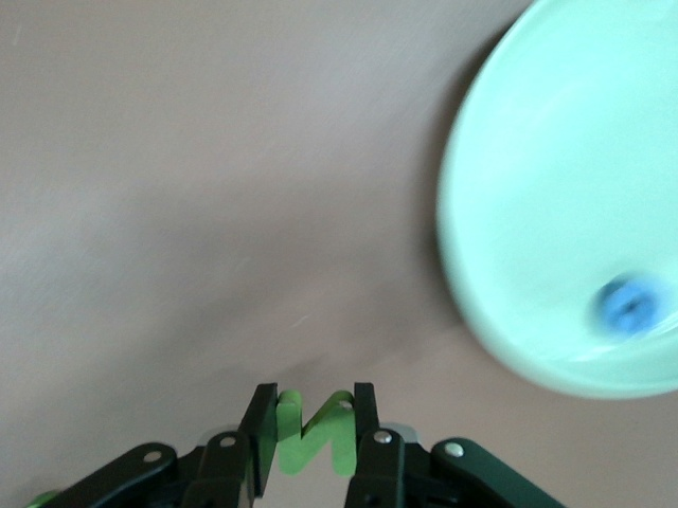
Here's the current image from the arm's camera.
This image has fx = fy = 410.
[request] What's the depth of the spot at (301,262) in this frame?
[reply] 19.8cm, roughly.
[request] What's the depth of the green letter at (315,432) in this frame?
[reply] 15.0cm, roughly.
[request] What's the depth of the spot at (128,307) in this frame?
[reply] 19.7cm, roughly.
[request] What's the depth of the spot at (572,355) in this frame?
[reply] 20.4cm, roughly.
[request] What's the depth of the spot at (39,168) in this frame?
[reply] 18.0cm, roughly.
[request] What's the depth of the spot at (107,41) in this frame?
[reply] 17.1cm, roughly.
